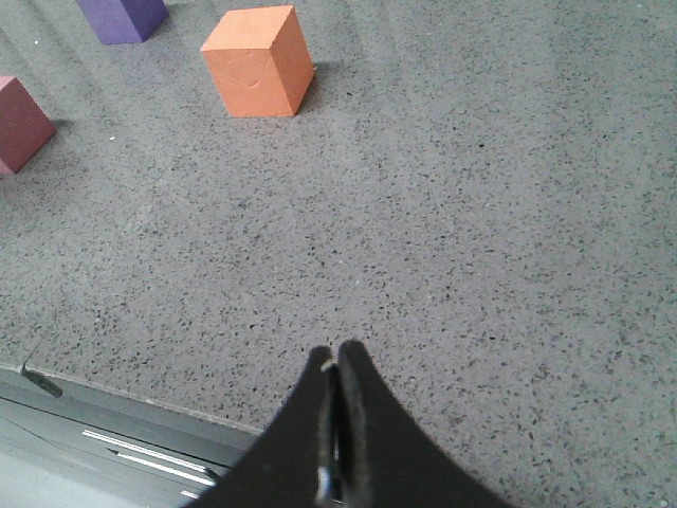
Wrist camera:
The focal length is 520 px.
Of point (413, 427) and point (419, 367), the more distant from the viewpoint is point (419, 367).
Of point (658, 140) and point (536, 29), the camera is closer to point (658, 140).
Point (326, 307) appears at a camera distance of 29.5 centimetres.
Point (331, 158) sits 37.8 centimetres from the camera.
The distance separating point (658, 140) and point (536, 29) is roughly 15.4 centimetres.
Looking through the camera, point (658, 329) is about 24.5 centimetres away.
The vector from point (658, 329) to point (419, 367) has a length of 11.2 centimetres.
